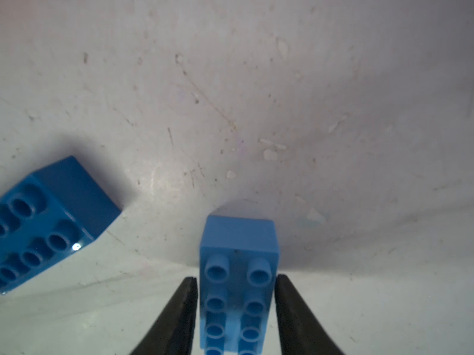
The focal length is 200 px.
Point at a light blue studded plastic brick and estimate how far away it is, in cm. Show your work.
Pixel: (238, 244)
Opposite edges: (200, 285), (274, 285)
Span in the image = 274 − 200 = 74 px
Physical span ≈ 3.0 cm
Distance from the camera = focal length × physical span / span in the image = 200 × 3.0 / 74 = 8.1 cm
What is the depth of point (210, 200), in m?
0.09
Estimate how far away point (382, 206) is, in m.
0.09
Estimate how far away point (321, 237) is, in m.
0.10
